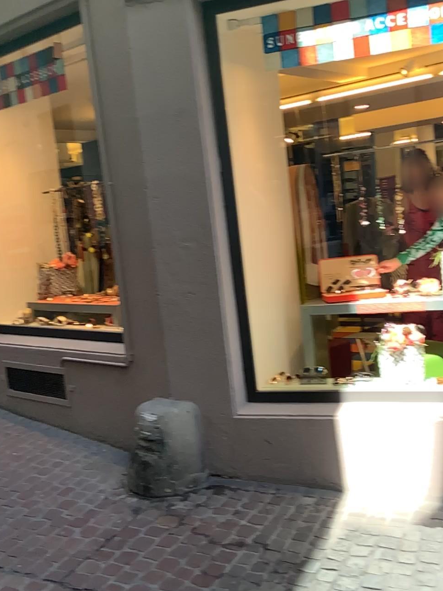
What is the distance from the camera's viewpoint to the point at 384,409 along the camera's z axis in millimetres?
3759

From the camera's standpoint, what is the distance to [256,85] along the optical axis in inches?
174

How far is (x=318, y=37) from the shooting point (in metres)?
3.69

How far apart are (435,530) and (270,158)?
7.66 feet

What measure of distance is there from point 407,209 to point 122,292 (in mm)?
1815

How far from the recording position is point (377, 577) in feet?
10.0

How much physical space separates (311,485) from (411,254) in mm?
1549

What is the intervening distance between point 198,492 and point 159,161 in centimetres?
179

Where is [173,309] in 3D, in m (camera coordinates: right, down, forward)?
(-0.26, 0.08, 4.09)

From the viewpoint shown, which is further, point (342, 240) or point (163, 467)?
point (342, 240)

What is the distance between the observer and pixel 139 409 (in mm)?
4102

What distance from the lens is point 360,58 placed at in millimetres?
3650

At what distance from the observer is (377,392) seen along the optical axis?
381 cm

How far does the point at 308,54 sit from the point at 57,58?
189 cm

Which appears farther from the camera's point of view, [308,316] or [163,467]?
[308,316]

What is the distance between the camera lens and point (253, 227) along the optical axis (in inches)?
170

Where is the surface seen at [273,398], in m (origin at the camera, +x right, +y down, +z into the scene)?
(0.29, 0.57, 4.04)

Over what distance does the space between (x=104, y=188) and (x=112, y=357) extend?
103 cm

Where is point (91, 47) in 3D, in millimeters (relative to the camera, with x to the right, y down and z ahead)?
(-743, -1415, 4175)

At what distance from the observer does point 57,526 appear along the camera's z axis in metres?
3.74
